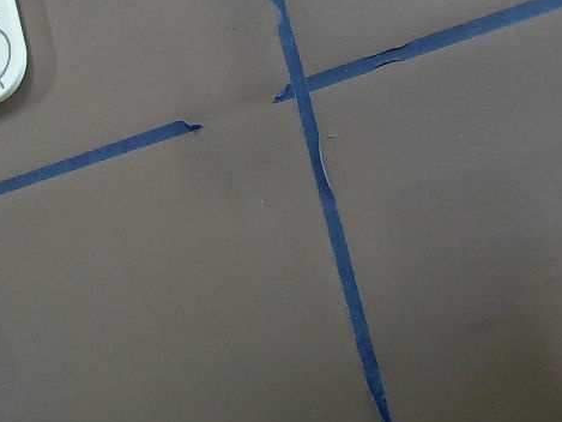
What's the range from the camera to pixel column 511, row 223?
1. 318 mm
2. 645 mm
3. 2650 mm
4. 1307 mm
1.
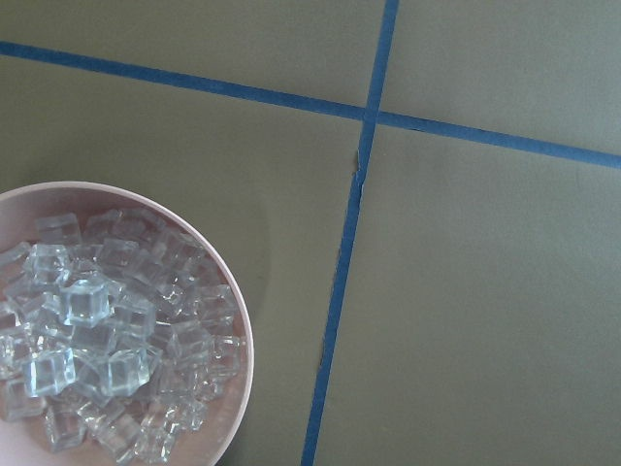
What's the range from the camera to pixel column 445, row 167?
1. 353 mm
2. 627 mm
1.
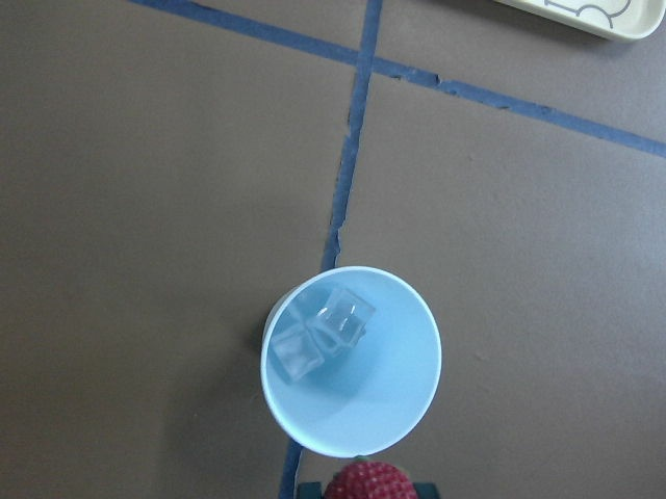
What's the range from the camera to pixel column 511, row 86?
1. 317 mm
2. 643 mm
1.
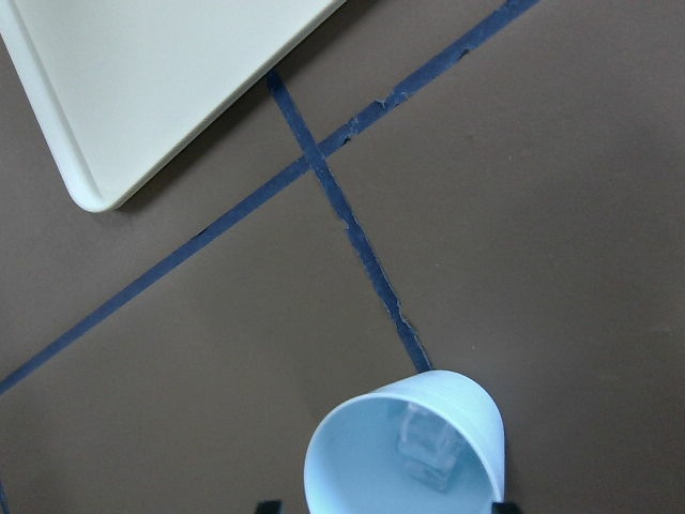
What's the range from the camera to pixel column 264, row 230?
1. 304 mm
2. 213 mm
1.
